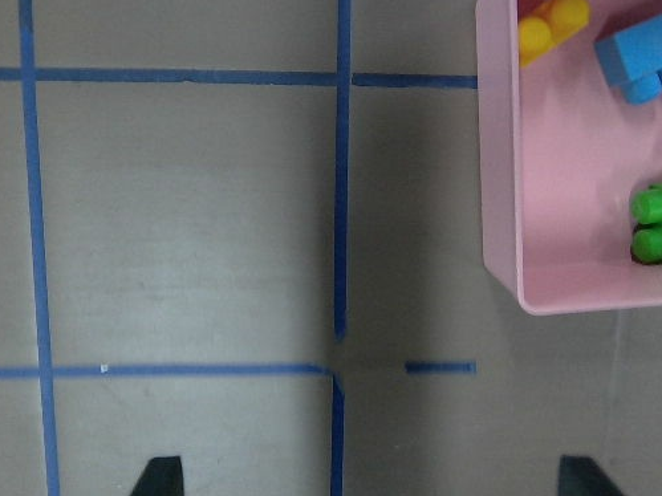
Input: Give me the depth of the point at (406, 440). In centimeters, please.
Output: ~53.1 cm.
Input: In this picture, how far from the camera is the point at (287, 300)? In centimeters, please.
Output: ~50.5 cm.
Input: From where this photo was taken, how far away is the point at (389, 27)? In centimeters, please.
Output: ~47.7 cm.
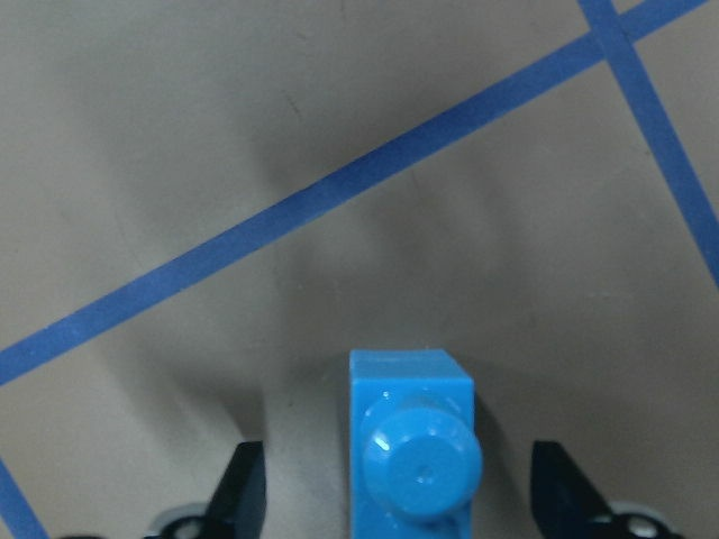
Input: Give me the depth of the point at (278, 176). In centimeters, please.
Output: ~16.3 cm.
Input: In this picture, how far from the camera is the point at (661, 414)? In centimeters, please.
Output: ~17.2 cm.
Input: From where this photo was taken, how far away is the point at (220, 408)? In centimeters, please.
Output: ~16.6 cm.
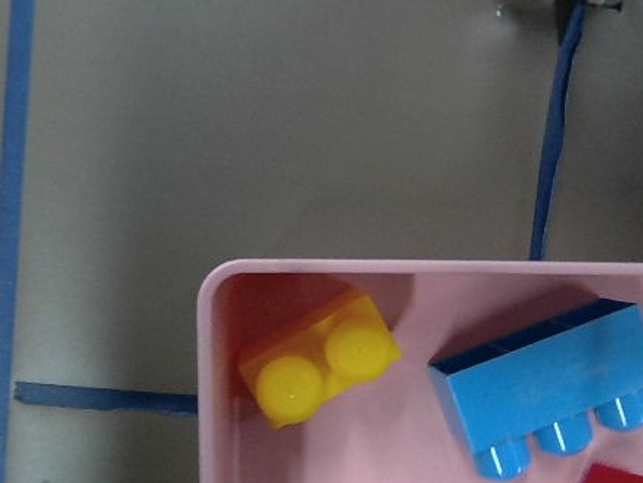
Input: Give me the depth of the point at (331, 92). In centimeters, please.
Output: ~32.0 cm.
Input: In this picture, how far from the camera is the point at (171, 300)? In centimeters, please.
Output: ~31.6 cm.
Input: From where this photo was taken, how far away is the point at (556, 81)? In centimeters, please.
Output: ~33.0 cm.
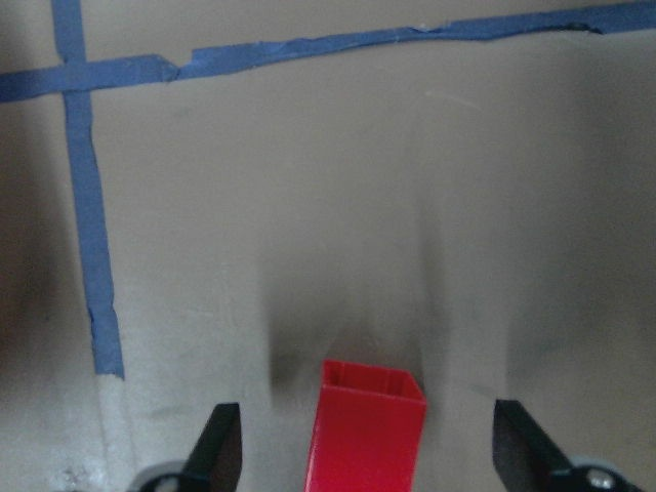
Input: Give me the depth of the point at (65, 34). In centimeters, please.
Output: ~16.5 cm.
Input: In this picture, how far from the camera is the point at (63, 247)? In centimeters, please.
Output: ~16.8 cm.
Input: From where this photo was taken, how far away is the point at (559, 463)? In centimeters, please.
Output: ~11.2 cm.
